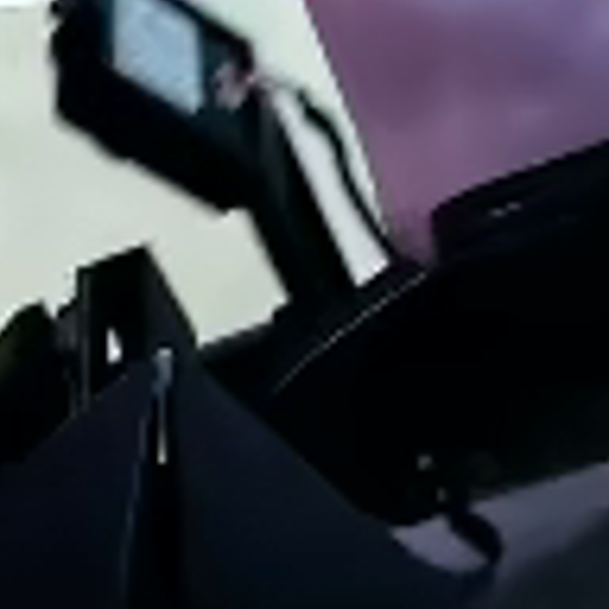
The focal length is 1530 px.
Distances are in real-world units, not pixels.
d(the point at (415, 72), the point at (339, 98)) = 4.4 centimetres.
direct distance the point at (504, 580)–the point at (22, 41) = 31.1 centimetres.
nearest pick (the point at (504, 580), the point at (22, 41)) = The point at (22, 41).
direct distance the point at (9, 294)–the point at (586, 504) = 29.6 centimetres.
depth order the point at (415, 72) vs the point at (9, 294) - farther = The point at (415, 72).
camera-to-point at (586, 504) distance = 70.3 centimetres.
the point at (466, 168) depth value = 67.7 centimetres.
